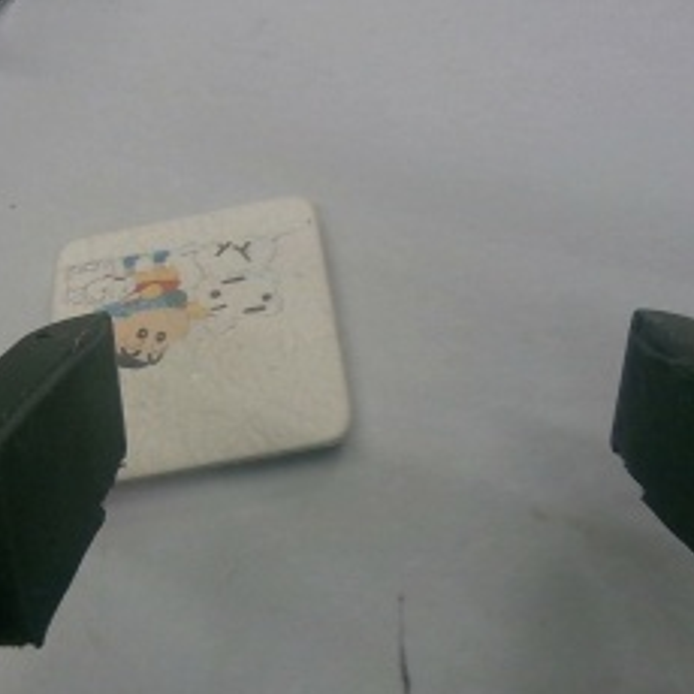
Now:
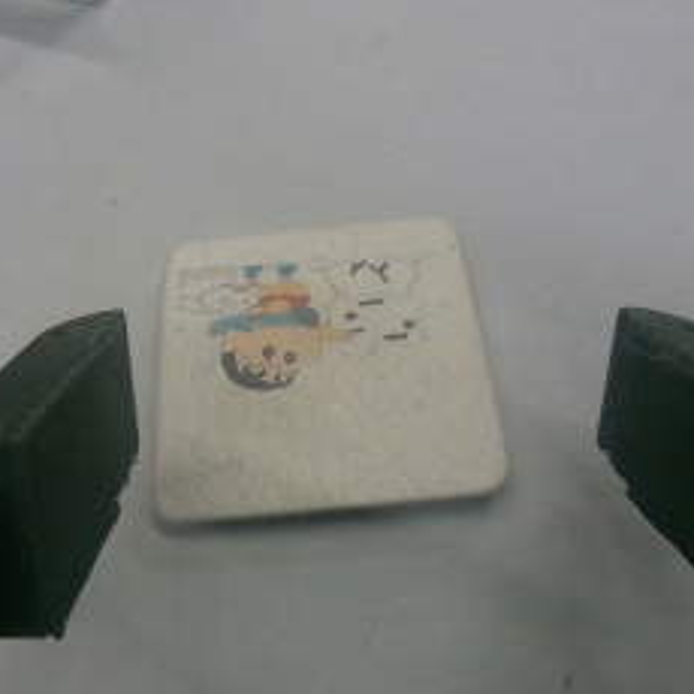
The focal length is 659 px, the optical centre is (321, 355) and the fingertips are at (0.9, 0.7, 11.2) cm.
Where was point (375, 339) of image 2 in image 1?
[236, 313]
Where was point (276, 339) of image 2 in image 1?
[149, 321]
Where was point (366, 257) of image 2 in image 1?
[231, 239]
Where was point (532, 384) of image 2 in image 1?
[383, 342]
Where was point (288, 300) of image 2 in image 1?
[160, 284]
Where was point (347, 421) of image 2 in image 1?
[209, 389]
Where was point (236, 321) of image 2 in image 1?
[115, 308]
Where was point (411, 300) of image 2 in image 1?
[270, 274]
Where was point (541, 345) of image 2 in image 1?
[392, 305]
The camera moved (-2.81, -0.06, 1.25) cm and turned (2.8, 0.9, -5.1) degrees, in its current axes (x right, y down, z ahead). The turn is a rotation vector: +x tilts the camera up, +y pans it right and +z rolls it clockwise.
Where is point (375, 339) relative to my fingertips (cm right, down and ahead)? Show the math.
In image 1: (236, 313)
Lens distortion: small
Without the rotation = (236, 313) rotated by (-2.8, -0.9, 5.1) degrees = (228, 337)
Disparity in x = 228 - 375 = -147 px
Pixels from centre = 228 - 321 = -93 px
Depth = (focal length * move right - pixels from centre * move ahead) / disparity = (659 * (-2.81) - (-93) * 1.25) / (-147) = (-1851.79 - (-116.25)) / (-147) = -1735.54 / (-147) = 11.8 cm
Right of the camera = (x - centre x) * depth / focal length = (375 - 321) * 11.8 / 659 = 1.0 cm
Down from the camera = (y - centre y) * depth / focal length = (339 - 355) * 11.8 / 659 = -0.3 cm
Offset = (right, down, depth) - fingertips = (1.0, -0.3, 11.8) - (0.9, 0.7, 11.2) = (0.1, -1.0, 0.6) cm
Between the fingers? maybe
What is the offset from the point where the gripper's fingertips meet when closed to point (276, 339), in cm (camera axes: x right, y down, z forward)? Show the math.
In image 1: (149, 321)
Lens distortion: small
Without the rotation = (149, 321) rotated by (-2.8, -0.9, 5.1) degrees = (141, 337)
Disparity in x = 141 - 276 = -135 px
Pixels from centre = 141 - 321 = -180 px
Depth = (focal length * move right - pixels from centre * move ahead) / disparity = (659 * (-2.81) - (-180) * 1.25) / (-135) = (-1851.79 - (-225)) / (-135) = -1626.79 / (-135) = 12.1 cm
Right of the camera = (x - centre x) * depth / focal length = (276 - 321) * 12.1 / 659 = -0.8 cm
Down from the camera = (y - centre y) * depth / focal length = (339 - 355) * 12.1 / 659 = -0.3 cm
Offset = (right, down, depth) - fingertips = (-0.8, -0.3, 12.1) - (0.9, 0.7, 11.2) = (-1.7, -1.0, 0.9) cm
Between the fingers? maybe
